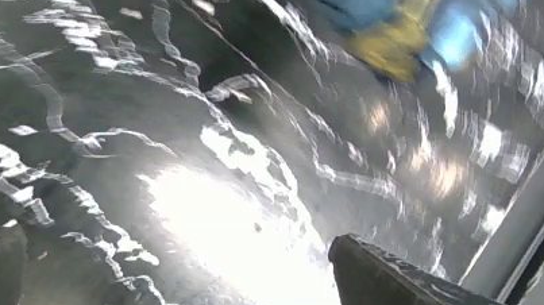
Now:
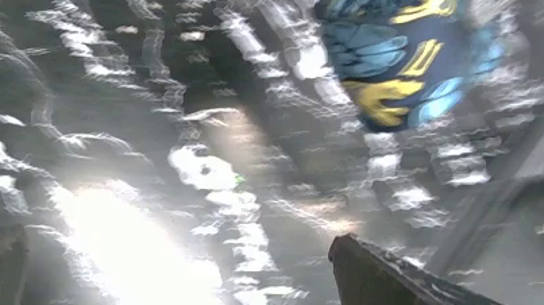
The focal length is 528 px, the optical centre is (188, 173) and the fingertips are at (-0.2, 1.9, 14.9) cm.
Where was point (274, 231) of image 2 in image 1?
[319, 204]
